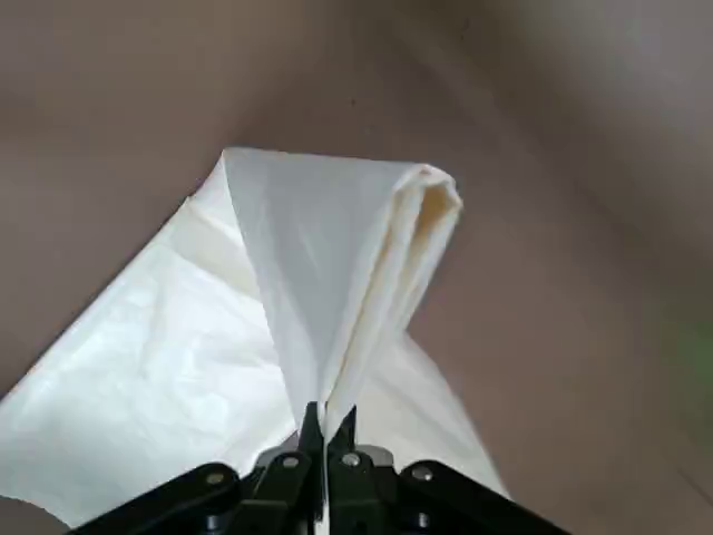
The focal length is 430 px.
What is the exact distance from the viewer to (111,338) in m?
0.425

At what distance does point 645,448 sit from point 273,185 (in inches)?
23.14

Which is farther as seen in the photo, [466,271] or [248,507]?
[466,271]

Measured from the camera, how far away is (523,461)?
52.5 cm

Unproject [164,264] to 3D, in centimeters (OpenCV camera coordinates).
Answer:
(-18.8, -0.5, 41.7)

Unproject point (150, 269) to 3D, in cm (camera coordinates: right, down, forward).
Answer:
(-20.0, 0.0, 41.6)

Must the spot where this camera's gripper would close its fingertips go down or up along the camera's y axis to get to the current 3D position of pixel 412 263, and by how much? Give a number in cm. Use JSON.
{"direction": "up", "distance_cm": 5.7}

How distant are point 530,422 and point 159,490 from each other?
0.503m

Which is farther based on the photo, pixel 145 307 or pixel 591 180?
pixel 591 180

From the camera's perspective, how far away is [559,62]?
1.393 ft

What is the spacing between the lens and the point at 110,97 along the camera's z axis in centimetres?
38.5

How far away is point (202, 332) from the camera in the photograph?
0.436 m

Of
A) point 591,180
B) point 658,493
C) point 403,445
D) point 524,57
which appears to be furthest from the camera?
point 658,493

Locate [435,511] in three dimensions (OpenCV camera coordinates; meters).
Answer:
(0.017, 0.053, 0.094)

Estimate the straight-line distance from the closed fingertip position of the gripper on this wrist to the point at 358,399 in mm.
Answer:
332

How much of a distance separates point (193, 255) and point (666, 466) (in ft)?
2.074

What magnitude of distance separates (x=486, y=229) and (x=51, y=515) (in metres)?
0.562

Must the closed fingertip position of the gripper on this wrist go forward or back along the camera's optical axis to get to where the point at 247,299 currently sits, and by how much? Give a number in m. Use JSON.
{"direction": "forward", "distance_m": 0.279}

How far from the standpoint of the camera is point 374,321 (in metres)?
0.134

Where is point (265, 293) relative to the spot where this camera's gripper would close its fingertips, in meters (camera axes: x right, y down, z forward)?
(-0.036, -0.043, 0.051)

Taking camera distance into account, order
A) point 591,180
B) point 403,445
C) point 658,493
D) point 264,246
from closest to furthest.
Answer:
point 264,246, point 591,180, point 403,445, point 658,493

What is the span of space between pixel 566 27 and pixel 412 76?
160mm

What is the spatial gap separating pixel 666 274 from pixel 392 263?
493 mm

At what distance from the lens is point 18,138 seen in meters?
0.384

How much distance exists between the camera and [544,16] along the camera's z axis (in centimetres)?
41.3

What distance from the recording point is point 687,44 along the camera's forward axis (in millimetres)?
435

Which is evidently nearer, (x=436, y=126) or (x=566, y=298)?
(x=436, y=126)
